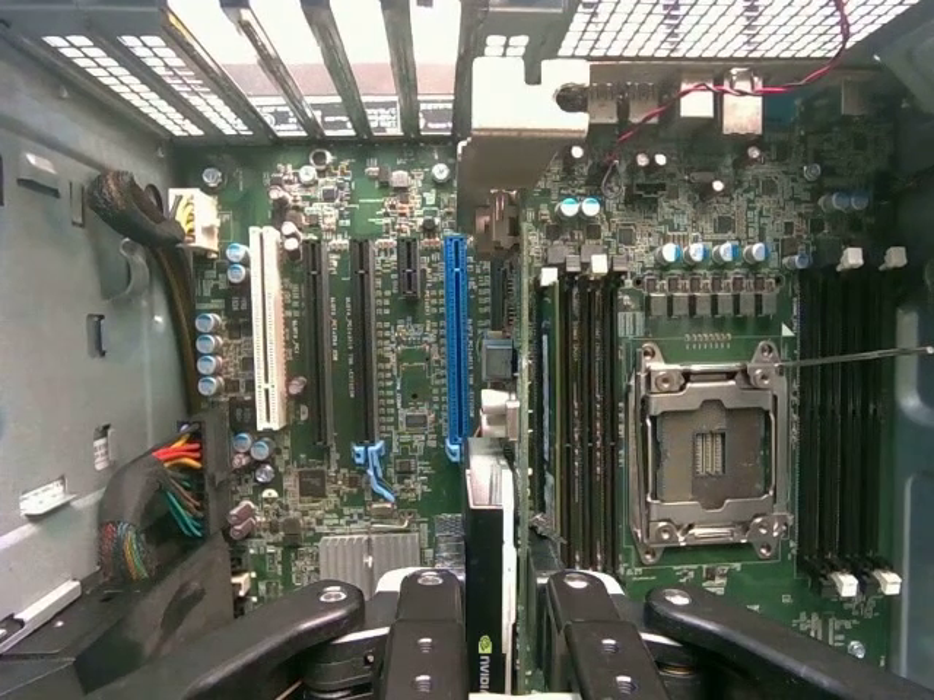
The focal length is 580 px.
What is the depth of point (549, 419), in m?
0.250
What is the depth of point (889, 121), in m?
0.261
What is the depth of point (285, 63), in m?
0.178
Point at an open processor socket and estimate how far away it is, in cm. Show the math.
Position in the image: (708, 454)
Opposite edges: (706, 363), (710, 544)
Apparent span = √((710 - 706)² + (544 - 363)²) = 181 px
Physical span ≈ 8.4 cm
Depth = focal length · physical span / apparent span = 580 · 8.4 / 181 = 26.9 cm
